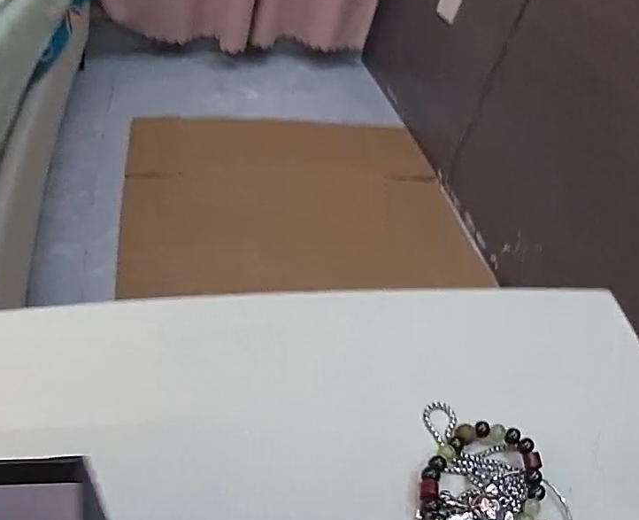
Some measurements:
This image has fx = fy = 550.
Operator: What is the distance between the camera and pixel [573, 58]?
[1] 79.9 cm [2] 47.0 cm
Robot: 1
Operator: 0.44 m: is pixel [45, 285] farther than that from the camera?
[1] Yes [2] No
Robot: 1
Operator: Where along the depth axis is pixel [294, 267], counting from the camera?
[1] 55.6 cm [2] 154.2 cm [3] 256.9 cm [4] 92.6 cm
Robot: 4
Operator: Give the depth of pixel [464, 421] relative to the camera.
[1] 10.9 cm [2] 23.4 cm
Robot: 2
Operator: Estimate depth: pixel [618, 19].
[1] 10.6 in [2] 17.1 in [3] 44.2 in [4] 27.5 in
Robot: 4
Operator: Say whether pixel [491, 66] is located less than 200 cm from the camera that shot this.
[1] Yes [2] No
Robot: 1
